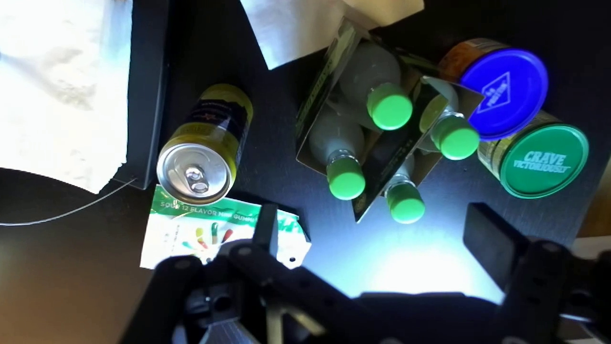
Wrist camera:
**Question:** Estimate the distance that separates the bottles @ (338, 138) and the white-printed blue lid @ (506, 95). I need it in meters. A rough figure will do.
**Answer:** 0.17 meters

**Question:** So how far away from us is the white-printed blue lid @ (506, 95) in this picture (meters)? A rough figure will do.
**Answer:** 0.32 meters

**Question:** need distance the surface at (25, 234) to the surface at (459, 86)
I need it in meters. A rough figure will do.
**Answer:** 0.54 meters

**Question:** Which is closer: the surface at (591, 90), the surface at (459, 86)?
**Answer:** the surface at (459, 86)

